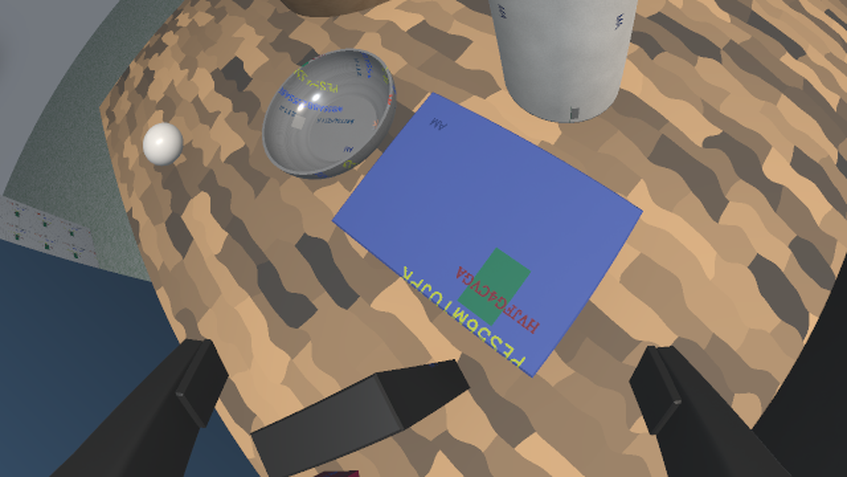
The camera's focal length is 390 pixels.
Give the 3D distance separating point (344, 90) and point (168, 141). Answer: 0.168 m
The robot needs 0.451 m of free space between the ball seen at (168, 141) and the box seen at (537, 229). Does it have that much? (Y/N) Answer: N
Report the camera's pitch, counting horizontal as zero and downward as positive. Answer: 68°
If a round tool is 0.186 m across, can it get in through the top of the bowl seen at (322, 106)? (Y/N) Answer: N
